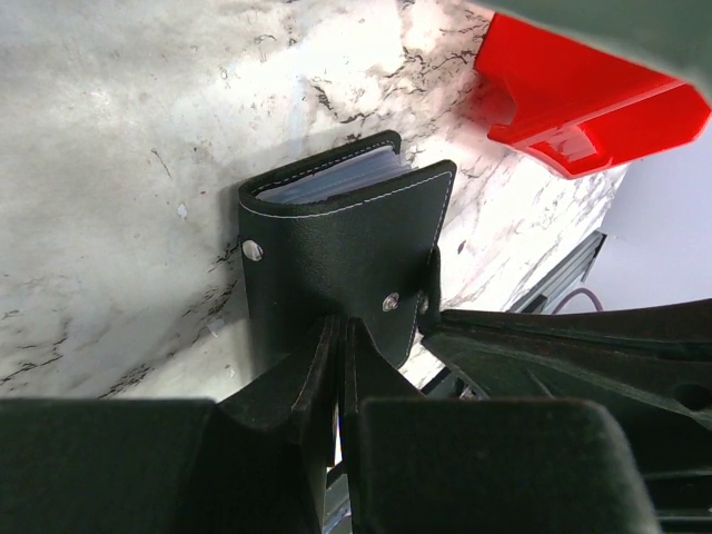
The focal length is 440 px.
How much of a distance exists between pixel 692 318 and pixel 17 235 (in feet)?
0.600

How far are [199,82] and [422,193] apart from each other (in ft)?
0.243

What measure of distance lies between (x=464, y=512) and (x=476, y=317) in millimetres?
131

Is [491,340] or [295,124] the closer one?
[295,124]

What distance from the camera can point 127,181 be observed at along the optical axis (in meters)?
0.098

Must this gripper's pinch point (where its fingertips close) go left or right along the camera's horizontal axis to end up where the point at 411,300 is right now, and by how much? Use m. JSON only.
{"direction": "right", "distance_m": 0.028}

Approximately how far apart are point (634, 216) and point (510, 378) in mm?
606

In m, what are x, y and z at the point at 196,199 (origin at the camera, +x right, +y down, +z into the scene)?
(-0.043, -0.019, 0.114)

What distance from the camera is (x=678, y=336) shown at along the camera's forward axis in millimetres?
134

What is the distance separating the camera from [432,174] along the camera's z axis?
14.4 centimetres

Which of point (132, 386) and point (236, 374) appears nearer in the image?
point (132, 386)

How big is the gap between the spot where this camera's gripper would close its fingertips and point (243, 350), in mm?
39

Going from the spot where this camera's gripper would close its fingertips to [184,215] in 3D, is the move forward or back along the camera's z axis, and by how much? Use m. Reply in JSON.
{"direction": "back", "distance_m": 0.036}

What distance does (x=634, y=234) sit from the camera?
0.646 metres

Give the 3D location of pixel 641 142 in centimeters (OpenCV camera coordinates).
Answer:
(14.9, -6.8, 22.8)

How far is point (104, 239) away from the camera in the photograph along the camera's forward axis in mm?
100

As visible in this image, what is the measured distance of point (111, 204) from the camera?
0.098 metres

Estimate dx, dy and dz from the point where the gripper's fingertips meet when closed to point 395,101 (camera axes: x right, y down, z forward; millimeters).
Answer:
(19, -80, 6)

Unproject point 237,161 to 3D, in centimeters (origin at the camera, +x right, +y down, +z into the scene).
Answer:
(-3.3, -3.0, 11.8)

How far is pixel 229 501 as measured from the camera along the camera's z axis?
0.126 ft

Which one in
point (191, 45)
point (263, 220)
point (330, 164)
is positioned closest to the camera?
point (191, 45)

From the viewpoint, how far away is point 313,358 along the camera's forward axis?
0.336 ft

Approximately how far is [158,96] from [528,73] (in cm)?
13.6

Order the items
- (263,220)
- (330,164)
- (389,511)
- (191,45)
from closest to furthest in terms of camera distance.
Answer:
(389,511) < (191,45) < (263,220) < (330,164)

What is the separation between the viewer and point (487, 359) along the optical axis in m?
0.154

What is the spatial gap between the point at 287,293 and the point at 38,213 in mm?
64

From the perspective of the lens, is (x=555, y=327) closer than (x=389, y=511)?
No
